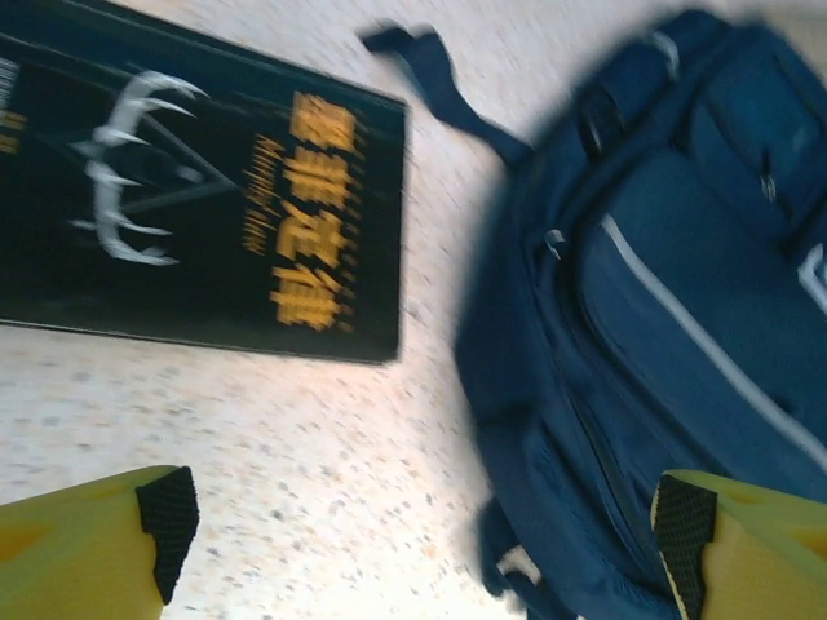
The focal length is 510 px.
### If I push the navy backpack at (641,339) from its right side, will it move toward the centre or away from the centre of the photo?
toward the centre

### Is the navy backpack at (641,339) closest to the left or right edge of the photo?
right

